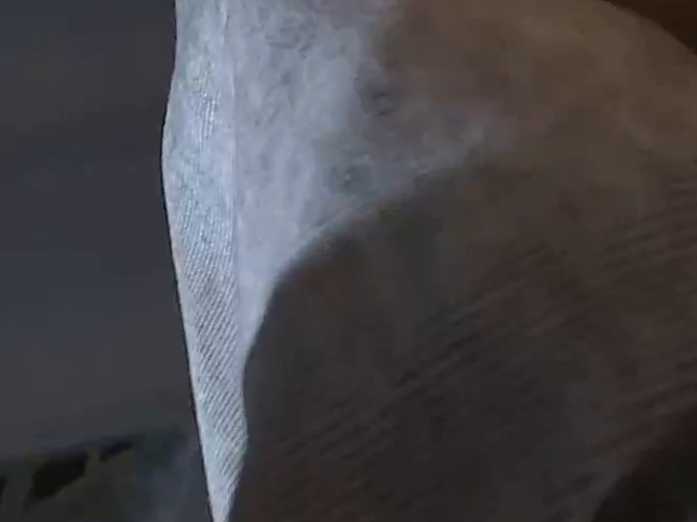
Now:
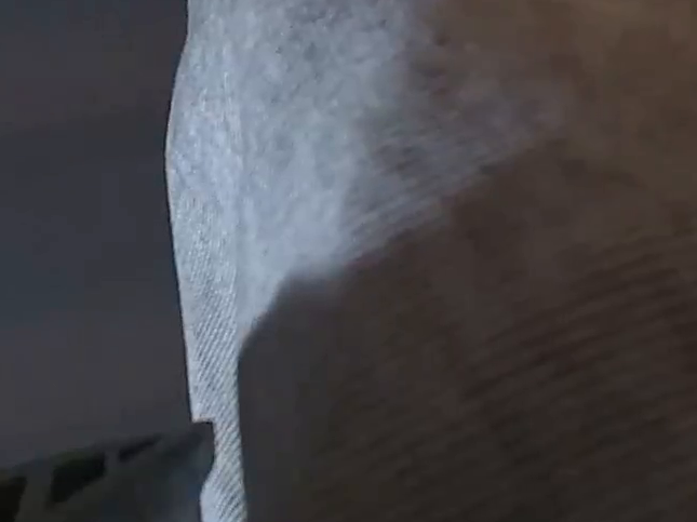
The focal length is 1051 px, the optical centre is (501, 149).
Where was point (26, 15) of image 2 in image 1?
[17, 22]
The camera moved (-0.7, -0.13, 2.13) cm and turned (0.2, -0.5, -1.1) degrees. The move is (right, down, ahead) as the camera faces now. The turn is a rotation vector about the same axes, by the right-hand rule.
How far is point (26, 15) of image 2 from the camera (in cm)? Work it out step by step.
Match in image 1: (17, 22)
Lens distortion: too large to triangulate
Depth: about 76.1 cm
